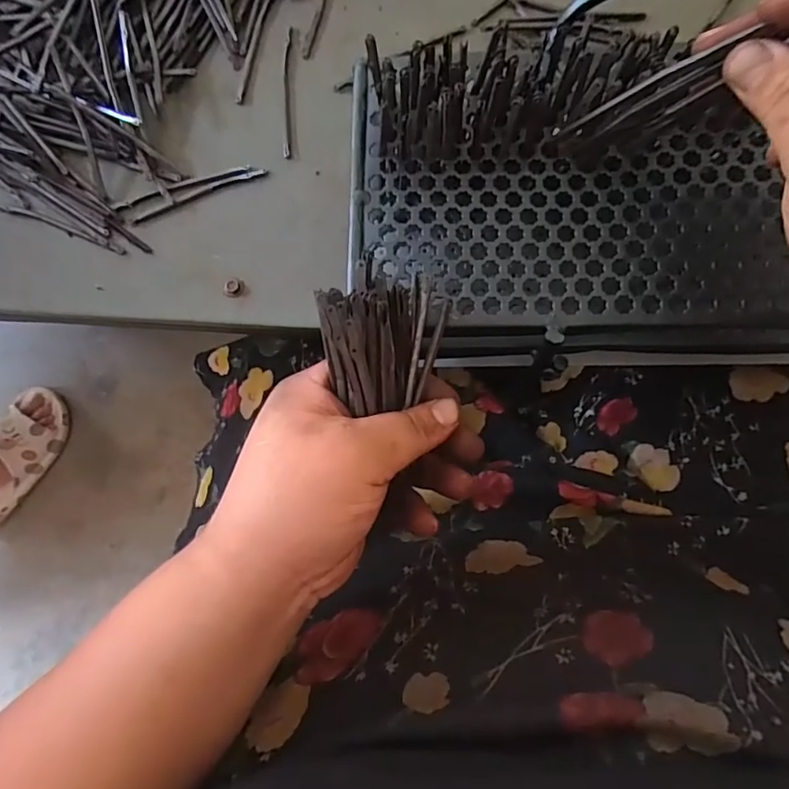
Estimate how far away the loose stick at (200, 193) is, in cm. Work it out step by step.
Endpoints: (131, 220), (266, 170)
Physical size ≈ 9.7 cm
Size in pixels = √((266 - 131)² + (220 - 170)²) = 144 px
Focal length ≈ 540 px
Distance from the camera = focal length × physical size / size in pixels = 540 × 9.7 / 144 = 36.4 cm
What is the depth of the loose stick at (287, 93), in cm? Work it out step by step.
Endpoints: (288, 29), (286, 159)
Physical size ≈ 8.9 cm
Size in pixels = √((288 - 286)² + (159 - 29)²) = 130 px
Distance from the camera = focal length × physical size / size in pixels = 540 × 8.9 / 130 = 37.0 cm
